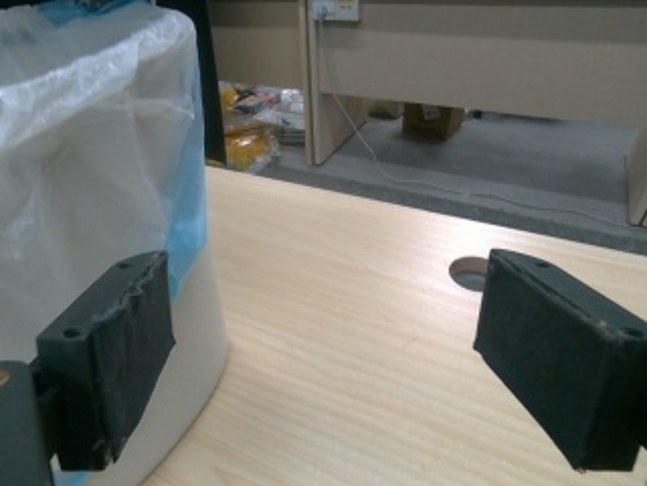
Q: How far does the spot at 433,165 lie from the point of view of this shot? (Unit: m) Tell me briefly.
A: Maybe 1.87 metres.
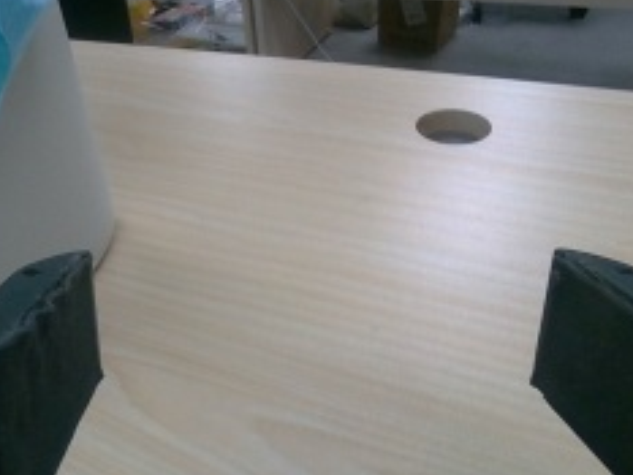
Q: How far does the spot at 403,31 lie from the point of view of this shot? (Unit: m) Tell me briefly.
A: Maybe 2.04 metres.
